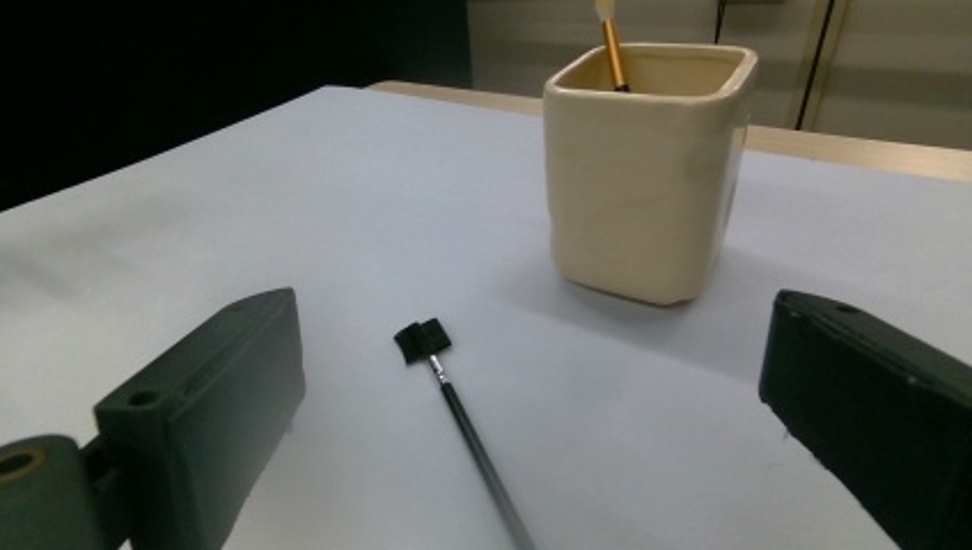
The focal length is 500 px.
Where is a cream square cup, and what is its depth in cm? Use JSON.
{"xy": [643, 145], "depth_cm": 20.4}
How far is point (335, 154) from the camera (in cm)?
48.0
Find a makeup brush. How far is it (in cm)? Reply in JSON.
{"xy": [620, 72], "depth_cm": 25.4}
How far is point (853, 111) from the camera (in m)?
1.240
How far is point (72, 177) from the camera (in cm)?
79.6
